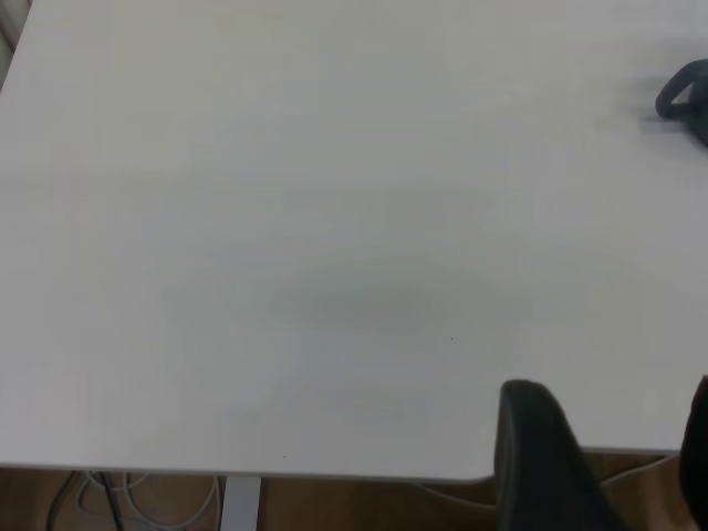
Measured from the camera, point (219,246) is 51.7 centimetres away.
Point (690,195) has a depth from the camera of 54.2 centimetres.
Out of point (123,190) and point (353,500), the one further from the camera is point (353,500).
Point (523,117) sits 57.6 centimetres from the camera.
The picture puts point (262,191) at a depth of 54.0 centimetres.
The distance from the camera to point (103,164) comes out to 55.0 centimetres.
